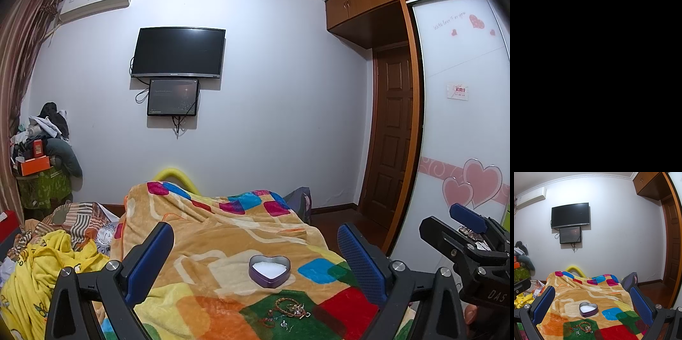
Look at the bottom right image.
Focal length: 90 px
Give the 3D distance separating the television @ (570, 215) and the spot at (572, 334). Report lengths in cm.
roughly 164.3 cm
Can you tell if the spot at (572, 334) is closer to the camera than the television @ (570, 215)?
yes
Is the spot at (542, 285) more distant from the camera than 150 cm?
no
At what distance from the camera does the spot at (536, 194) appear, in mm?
roughly 1259 mm
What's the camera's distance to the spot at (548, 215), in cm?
roughly 149.0 cm
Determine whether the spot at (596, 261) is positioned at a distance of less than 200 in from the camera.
yes
